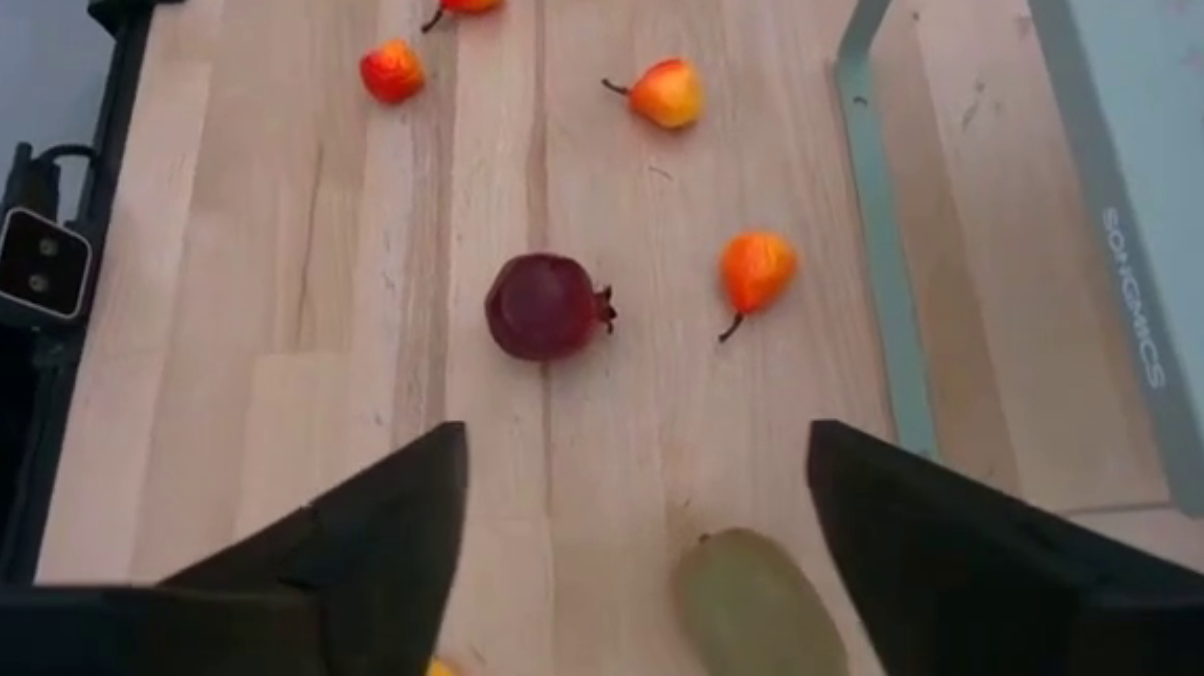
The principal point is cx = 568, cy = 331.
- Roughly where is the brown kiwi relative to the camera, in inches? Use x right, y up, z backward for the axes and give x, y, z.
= [2.5, -3.9, -8.6]
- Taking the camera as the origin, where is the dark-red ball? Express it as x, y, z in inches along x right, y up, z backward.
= [-0.4, 0.4, -10.6]
